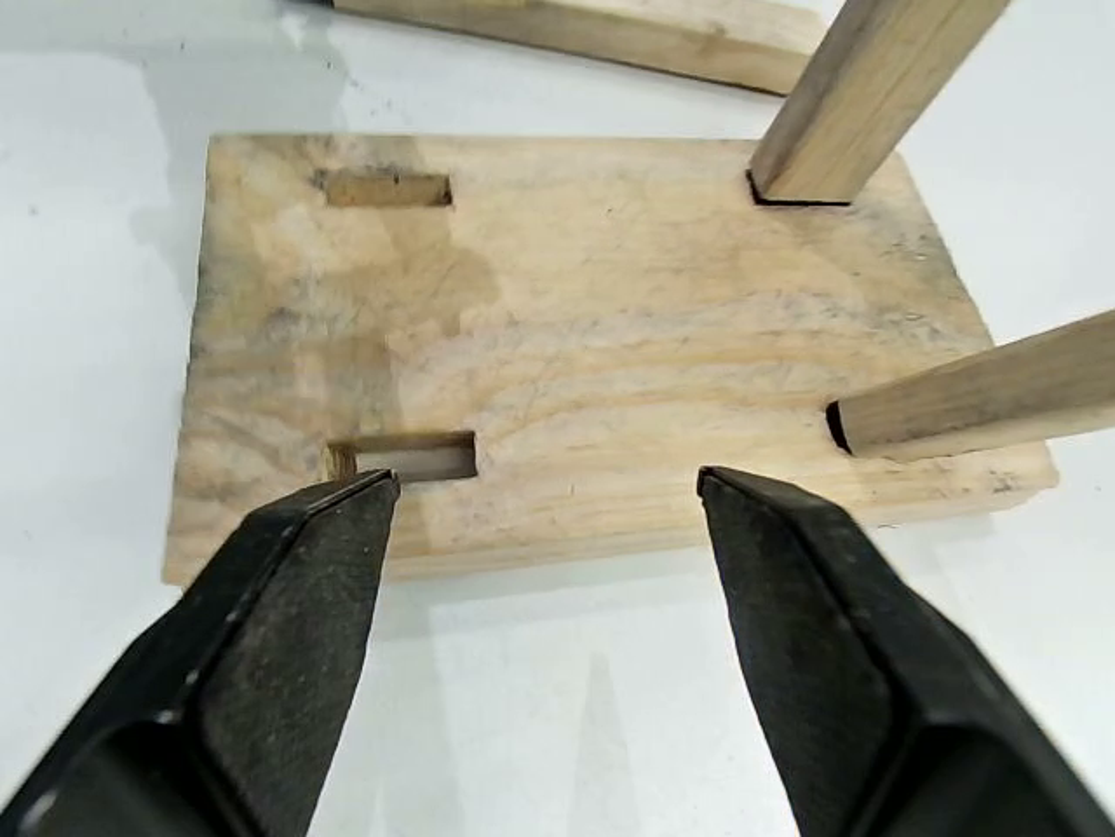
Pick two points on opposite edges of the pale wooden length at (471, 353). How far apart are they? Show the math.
Actual span: about 23.2 cm
Edges: (192, 360), (988, 341)
Span in the image = sqrt((988 - 192)^2 + (360 - 341)^2) = 796 px
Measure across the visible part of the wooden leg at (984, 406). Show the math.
Actual span: about 2.1 cm
Edges: (969, 358), (997, 446)
Span in the image = sqrt((997 - 969)^2 + (446 - 358)^2) = 92 px
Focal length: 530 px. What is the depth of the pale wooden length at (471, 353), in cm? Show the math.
Depth = focal length * actual span / span in the image = 530 * 23.2 / 796 = 15.4 cm
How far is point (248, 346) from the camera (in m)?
0.133
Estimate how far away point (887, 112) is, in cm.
15.6
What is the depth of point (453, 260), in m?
0.150
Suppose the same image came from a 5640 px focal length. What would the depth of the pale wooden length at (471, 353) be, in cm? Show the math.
Depth = focal length * actual span / span in the image = 5640 * 23.2 / 796 = 164.4 cm
